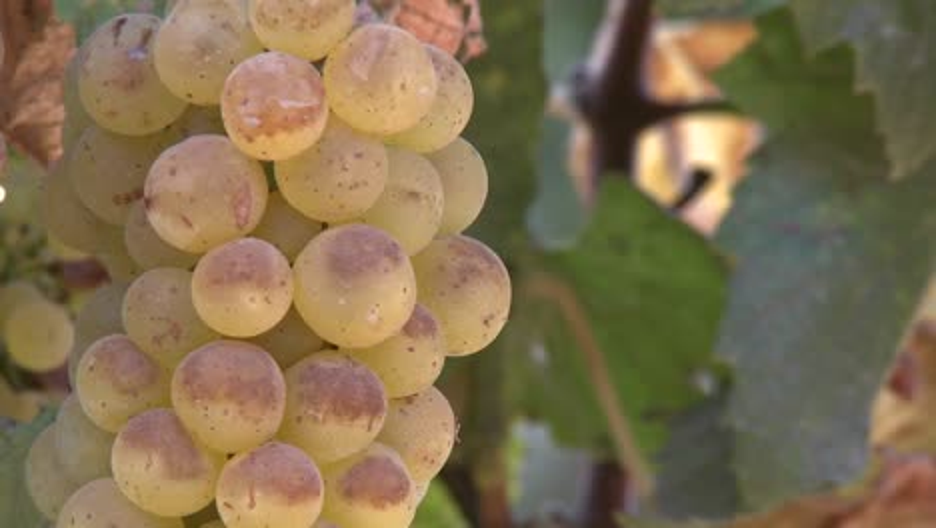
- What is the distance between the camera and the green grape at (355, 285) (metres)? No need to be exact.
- 0.29 metres
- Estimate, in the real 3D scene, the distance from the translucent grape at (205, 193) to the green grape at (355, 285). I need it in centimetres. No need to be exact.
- 2 centimetres
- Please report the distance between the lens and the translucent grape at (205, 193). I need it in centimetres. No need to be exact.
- 29 centimetres
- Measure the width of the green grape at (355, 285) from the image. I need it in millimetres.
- 14 millimetres
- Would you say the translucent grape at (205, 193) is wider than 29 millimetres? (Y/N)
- N
